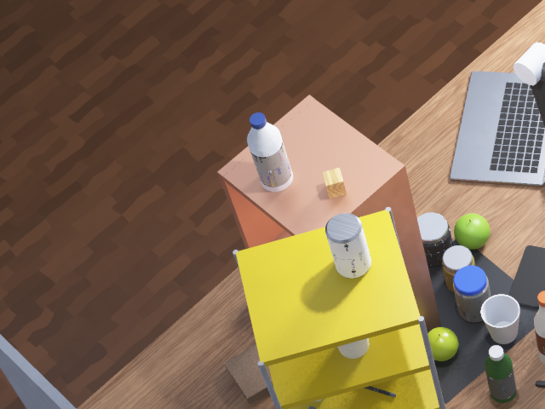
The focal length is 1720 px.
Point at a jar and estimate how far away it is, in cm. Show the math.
Location: (471, 292)
Edge pixels: (456, 297), (488, 290)
Apparent span = √((488 − 456)² + (297 − 290)²) = 33 px
Actual span ≈ 7.2 cm
Depth = focal length × actual span ÷ apparent span = 1720 × 7.2 ÷ 33 = 375.3 cm
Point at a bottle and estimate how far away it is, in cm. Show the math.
Location: (500, 375)
Edge pixels: (486, 376), (513, 371)
Apparent span = √((513 − 486)² + (376 − 371)²) = 27 px
Actual span ≈ 5.7 cm
Depth = focal length × actual span ÷ apparent span = 1720 × 5.7 ÷ 27 = 363.1 cm
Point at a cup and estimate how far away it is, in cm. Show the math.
Location: (501, 318)
Edge pixels: (493, 296), (514, 338)
Apparent span = √((514 − 493)² + (338 − 296)²) = 47 px
Actual span ≈ 10.1 cm
Depth = focal length × actual span ÷ apparent span = 1720 × 10.1 ÷ 47 = 369.6 cm
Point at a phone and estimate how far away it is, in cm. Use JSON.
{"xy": [530, 277], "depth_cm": 382.5}
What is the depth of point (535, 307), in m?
3.780
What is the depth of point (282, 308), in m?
3.120
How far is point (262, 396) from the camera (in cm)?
379.1
